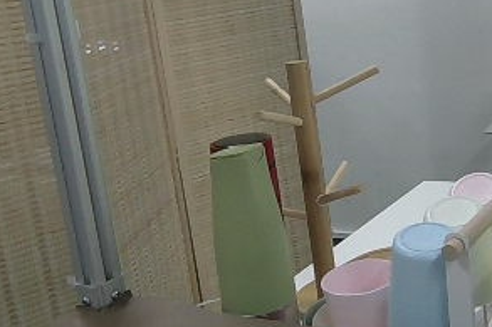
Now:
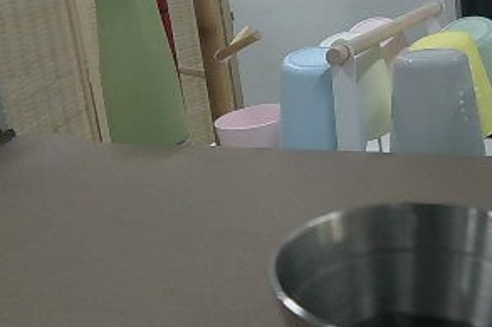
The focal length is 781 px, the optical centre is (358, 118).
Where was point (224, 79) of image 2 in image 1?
[324, 220]
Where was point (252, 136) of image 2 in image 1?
[359, 305]
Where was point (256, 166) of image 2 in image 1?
out of view
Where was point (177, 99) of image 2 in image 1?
[286, 262]
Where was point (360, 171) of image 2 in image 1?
out of view
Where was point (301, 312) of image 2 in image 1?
out of view
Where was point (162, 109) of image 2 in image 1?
[272, 275]
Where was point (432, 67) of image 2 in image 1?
out of view
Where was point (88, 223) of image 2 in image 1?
out of view
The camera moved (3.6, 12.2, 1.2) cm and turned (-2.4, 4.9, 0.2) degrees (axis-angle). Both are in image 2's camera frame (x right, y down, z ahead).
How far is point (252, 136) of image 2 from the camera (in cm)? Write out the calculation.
In image 1: (359, 305)
Lens distortion: small
With the camera's turn undone = (359, 305) rotated by (2.4, -4.9, -0.2) degrees = (293, 271)
Disparity in y = 271 − 136 = 135 px
Pixels from centre = 271 − 118 = 153 px
Depth = (focal length × move down − pixels from centre × move ahead) ÷ disparity = (781 × 12.2 − 153 × 1.2) ÷ 135 = (9528.2 − 183.6) ÷ 135 = 9344.6 ÷ 135 = 69.2 cm
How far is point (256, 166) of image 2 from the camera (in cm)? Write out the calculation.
In image 1: out of view, so can't triangulate
Depth by eye ≈ 55.3 cm
